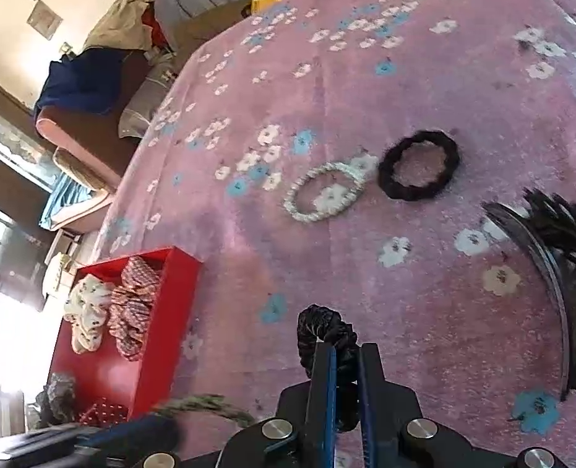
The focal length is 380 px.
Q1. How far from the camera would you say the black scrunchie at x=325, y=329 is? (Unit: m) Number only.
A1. 0.133

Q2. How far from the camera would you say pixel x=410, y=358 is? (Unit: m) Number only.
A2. 0.189

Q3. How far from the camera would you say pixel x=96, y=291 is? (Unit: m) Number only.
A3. 0.398

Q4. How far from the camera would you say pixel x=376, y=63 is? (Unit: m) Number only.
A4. 0.336

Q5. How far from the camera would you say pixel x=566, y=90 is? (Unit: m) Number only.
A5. 0.196

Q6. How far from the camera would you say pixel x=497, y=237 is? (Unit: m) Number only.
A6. 0.190

